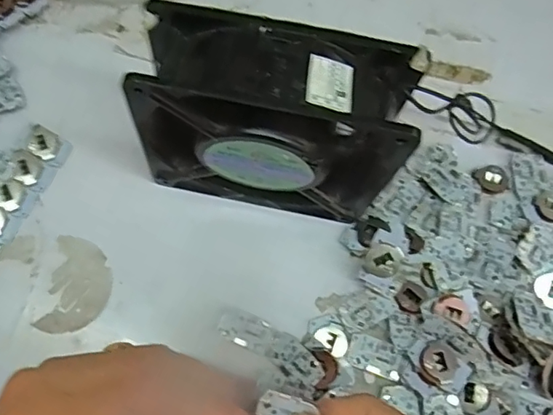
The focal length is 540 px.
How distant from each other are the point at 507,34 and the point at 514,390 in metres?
0.221

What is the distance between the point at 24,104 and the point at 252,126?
171mm

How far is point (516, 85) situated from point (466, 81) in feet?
0.102

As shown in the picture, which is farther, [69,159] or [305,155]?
[69,159]

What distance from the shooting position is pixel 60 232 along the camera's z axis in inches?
11.91

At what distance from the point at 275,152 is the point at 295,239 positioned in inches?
2.96

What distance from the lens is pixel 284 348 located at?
0.953 ft

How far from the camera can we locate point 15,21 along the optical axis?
334mm

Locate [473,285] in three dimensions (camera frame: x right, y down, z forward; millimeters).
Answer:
(106, 42, 309)

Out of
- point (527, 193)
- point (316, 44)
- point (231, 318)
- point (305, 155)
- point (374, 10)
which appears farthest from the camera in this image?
point (374, 10)

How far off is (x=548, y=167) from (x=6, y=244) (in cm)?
31.8

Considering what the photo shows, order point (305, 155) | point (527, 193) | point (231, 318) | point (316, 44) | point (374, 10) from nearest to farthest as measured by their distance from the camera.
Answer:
point (316, 44) < point (305, 155) < point (231, 318) < point (527, 193) < point (374, 10)

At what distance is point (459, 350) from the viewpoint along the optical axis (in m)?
0.290

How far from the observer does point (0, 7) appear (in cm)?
33.1

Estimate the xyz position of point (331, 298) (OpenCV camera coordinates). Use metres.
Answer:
(0.030, 0.051, 0.307)

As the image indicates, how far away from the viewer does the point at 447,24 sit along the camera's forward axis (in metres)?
0.370

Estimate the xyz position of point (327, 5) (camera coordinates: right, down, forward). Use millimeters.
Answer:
(33, -134, 368)

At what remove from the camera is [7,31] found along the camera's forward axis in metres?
0.332

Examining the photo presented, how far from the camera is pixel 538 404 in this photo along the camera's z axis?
11.57 inches

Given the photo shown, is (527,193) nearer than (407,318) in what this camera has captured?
No

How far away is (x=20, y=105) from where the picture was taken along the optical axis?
1.056ft

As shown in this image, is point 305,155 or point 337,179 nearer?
point 305,155

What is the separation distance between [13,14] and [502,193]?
32.1cm
